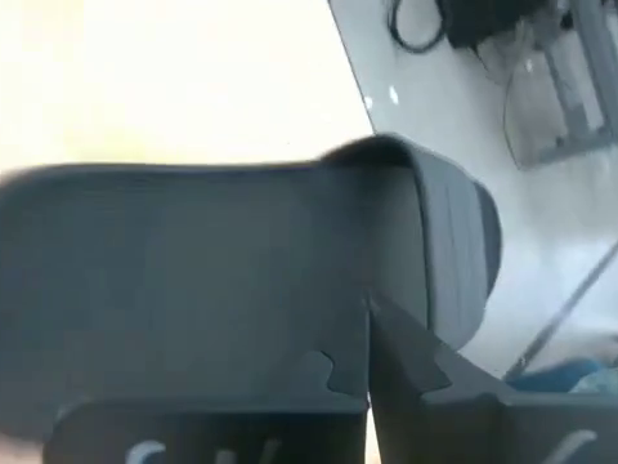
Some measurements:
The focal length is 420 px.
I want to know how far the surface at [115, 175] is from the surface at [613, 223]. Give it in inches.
142.3 inches
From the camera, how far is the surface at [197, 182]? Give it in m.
0.277 metres
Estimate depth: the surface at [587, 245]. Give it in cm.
267.8 centimetres
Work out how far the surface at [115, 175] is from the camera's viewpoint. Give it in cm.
26.9 centimetres
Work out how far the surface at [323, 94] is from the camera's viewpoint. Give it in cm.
40.5 centimetres
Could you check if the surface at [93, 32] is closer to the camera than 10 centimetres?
no
